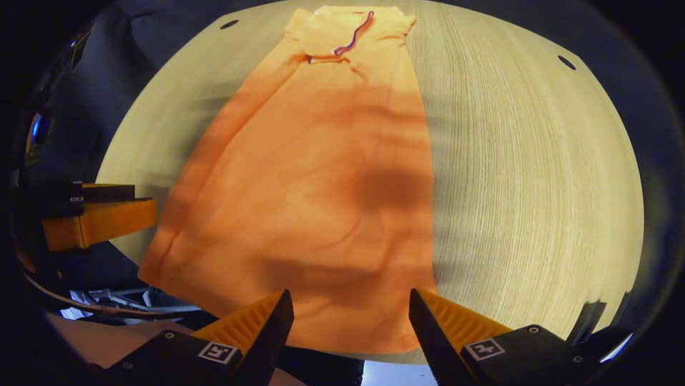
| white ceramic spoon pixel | white ceramic spoon not visible |
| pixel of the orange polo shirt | (x=314, y=181) |
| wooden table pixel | (x=530, y=173) |
